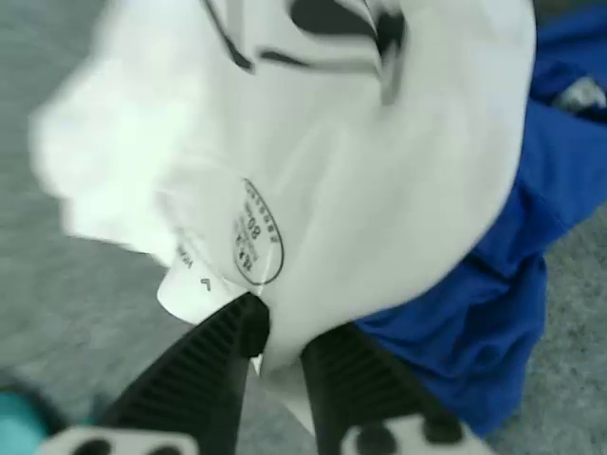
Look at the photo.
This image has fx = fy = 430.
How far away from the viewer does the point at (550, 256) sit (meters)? 0.231 meters
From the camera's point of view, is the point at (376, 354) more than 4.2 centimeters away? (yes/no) Yes
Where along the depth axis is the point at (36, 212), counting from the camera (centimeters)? 25.7 centimeters
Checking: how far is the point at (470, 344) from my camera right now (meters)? 0.215 meters
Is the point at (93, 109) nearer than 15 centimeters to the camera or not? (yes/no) No
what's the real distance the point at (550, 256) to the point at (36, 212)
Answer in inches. 11.6 inches
